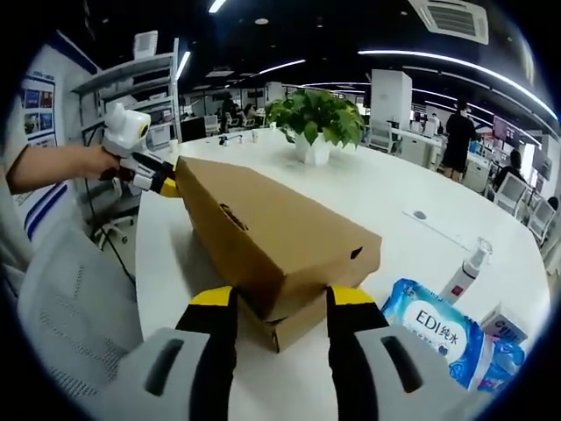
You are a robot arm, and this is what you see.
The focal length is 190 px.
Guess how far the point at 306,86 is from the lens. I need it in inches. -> 215.5
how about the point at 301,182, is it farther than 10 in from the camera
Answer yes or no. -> Yes.
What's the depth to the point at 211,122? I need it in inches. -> 185.5
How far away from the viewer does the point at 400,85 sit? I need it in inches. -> 138.6
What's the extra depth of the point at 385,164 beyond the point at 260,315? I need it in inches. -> 25.4
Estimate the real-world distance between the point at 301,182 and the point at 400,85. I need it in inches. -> 217.8
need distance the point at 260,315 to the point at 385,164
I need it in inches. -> 33.4
